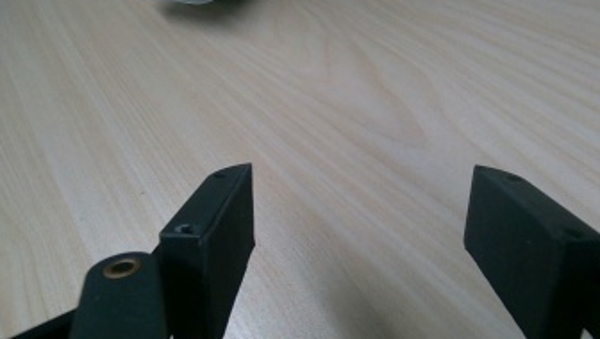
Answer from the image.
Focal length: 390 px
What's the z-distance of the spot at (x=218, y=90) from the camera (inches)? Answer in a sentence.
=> Relative to the camera, the spot at (x=218, y=90) sits at a depth of 7.6 in.
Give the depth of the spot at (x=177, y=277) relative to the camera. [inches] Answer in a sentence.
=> The spot at (x=177, y=277) sits 2.7 in from the camera.
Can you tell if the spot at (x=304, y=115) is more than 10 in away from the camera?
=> nope
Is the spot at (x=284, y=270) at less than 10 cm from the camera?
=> nope
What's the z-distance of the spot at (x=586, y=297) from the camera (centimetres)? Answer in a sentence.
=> Looking through the camera, the spot at (x=586, y=297) is about 6.5 cm away.
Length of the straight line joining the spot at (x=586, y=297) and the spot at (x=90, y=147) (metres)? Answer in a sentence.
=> The spot at (x=586, y=297) and the spot at (x=90, y=147) sit about 0.203 m from each other.
